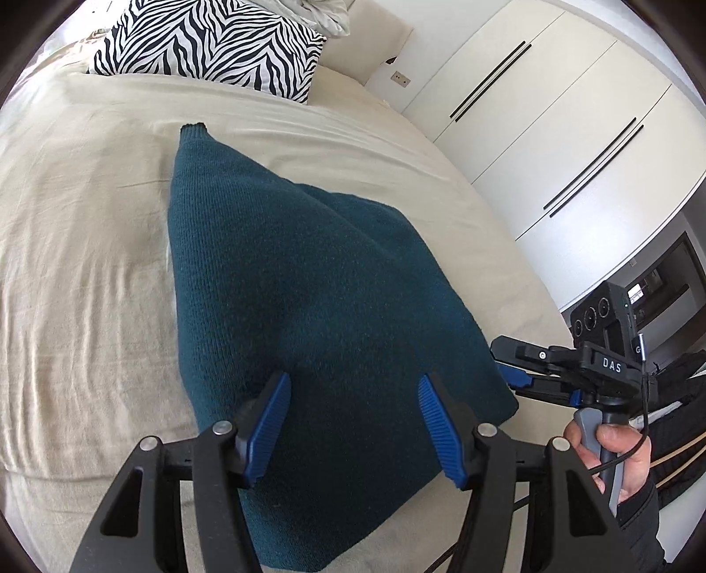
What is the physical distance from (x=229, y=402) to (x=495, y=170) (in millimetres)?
1857

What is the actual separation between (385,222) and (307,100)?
0.521 metres

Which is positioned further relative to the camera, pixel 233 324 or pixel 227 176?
pixel 227 176

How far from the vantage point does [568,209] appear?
1114mm

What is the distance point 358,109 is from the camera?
2.268 ft

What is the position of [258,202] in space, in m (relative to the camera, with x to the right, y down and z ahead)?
(-0.057, -0.062, 0.151)

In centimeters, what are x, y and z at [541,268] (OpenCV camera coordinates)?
(112.0, -20.6, 129.6)

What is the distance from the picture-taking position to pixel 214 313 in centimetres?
11.2

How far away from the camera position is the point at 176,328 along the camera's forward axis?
0.133m

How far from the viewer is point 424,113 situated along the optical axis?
1.696 m

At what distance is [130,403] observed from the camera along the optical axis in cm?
9.5

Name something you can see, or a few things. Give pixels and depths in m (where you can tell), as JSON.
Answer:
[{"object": "zebra-striped pillow", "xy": [212, 44]}, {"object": "dark teal knit garment", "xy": [304, 283], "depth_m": 0.147}, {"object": "beige bed sheet", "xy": [84, 247]}]

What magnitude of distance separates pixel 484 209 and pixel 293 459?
2.617 feet

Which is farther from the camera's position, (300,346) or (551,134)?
(551,134)

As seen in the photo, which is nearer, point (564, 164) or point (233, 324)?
point (233, 324)

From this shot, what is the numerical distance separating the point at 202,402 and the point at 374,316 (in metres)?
0.108

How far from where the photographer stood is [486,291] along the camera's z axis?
1.197 feet

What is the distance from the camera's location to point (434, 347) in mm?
183
